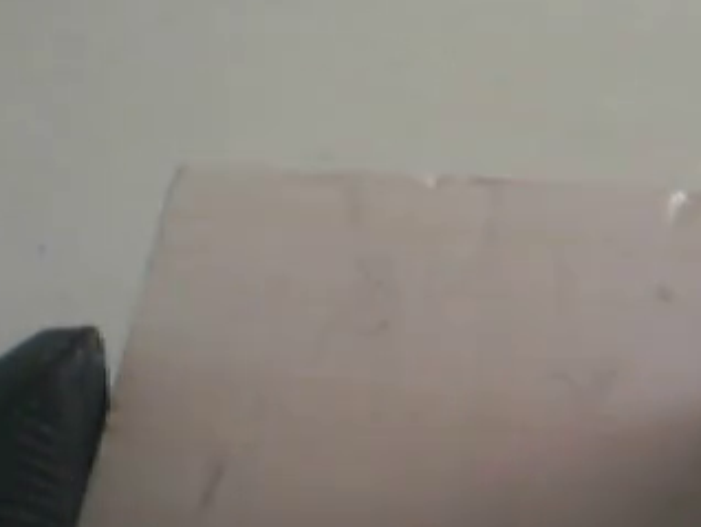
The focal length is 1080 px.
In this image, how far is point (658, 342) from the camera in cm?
9.4

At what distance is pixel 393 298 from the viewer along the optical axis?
0.320ft

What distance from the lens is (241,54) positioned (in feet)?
1.142

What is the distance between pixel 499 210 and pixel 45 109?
0.273 m

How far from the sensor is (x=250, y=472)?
94mm

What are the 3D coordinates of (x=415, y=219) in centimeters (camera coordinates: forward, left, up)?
(10.0, -0.6, 0.4)

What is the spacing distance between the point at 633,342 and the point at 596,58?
264mm

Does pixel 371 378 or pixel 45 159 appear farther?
pixel 45 159

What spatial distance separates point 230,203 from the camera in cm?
10.3

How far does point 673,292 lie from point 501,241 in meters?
0.016

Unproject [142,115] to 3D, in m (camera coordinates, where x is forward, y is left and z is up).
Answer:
(0.345, 0.065, 0.046)

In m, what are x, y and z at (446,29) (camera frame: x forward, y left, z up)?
(0.346, -0.031, 0.076)

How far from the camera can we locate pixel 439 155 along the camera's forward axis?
0.337m

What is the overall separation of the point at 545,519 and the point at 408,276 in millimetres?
24

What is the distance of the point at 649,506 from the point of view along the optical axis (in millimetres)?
90

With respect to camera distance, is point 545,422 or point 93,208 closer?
point 545,422

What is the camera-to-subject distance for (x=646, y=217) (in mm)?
98

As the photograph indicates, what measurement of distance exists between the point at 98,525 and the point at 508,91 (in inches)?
10.48

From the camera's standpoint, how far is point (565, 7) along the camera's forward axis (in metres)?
0.346

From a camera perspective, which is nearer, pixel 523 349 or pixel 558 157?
pixel 523 349
